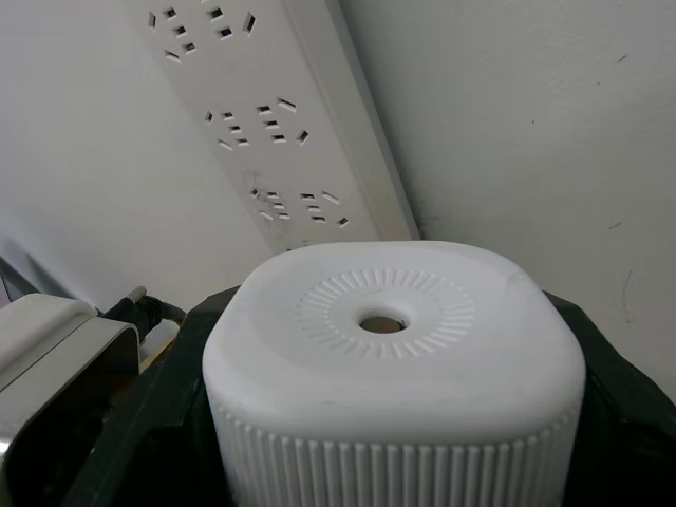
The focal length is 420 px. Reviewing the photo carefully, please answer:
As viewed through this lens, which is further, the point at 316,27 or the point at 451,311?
the point at 316,27

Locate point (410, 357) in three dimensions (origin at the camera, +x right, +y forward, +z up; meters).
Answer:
(0.011, 0.061, -0.016)

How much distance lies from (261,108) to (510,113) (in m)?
0.08

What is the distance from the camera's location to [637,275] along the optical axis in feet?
0.42

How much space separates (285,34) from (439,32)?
4.3 centimetres

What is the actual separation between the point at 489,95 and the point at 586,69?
0.03 meters

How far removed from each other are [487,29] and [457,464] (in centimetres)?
10.6

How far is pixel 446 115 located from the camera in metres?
0.13

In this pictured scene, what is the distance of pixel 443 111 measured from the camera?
0.13 meters

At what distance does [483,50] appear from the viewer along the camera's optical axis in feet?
0.37

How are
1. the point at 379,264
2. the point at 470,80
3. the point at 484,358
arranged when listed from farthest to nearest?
the point at 470,80, the point at 379,264, the point at 484,358

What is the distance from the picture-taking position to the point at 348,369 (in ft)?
0.19

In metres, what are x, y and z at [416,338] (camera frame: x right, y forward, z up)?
(0.013, 0.065, -0.014)

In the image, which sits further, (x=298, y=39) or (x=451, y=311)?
(x=298, y=39)

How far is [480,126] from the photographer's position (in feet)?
0.41

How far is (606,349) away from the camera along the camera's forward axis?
6.7cm

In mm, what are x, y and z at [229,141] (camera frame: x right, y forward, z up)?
(-39, 150, 40)

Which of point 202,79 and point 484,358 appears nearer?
point 484,358

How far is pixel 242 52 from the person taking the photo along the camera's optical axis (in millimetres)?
119

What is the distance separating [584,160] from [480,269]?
6.5cm

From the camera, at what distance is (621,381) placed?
2.44 inches

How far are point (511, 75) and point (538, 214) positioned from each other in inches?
1.80

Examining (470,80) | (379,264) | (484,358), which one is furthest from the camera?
(470,80)
